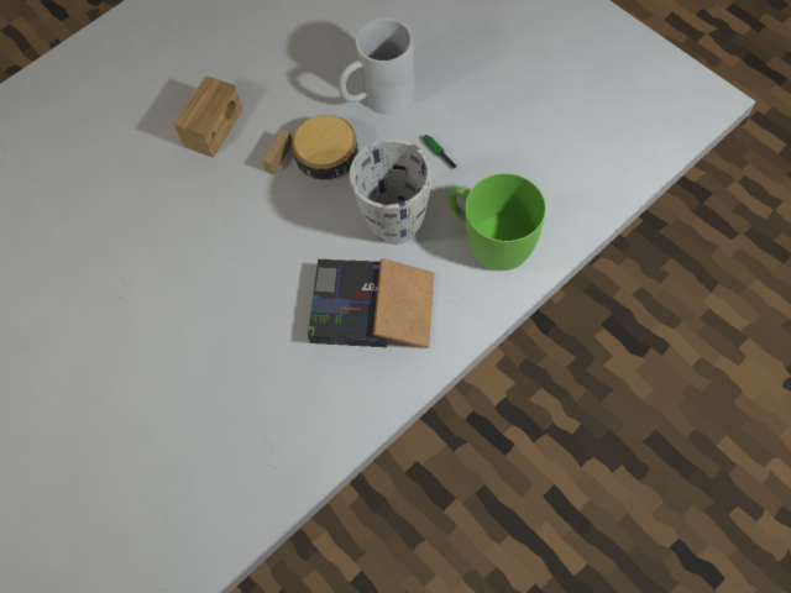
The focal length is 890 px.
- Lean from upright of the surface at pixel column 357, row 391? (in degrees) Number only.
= 90
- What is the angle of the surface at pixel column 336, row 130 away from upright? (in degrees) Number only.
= 90
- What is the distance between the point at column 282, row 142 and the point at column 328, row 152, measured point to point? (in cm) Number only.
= 6.6
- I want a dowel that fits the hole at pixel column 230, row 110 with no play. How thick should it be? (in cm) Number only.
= 2.7
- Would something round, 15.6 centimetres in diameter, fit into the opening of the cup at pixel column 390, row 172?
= No
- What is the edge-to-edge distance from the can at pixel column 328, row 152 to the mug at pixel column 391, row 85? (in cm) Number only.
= 2.4
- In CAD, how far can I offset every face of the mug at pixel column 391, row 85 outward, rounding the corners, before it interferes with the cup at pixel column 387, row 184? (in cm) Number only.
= 12.1
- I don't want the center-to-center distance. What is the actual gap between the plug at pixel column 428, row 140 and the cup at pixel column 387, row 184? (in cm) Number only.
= 7.0
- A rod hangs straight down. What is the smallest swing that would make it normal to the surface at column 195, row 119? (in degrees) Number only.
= 0
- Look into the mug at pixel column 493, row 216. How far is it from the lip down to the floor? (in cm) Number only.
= 8.4
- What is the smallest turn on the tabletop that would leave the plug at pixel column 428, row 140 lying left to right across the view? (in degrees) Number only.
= 52
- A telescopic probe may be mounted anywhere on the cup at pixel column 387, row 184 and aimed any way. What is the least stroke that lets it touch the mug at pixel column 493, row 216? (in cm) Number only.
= 2.4
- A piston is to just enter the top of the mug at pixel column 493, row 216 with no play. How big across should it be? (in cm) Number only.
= 9.0
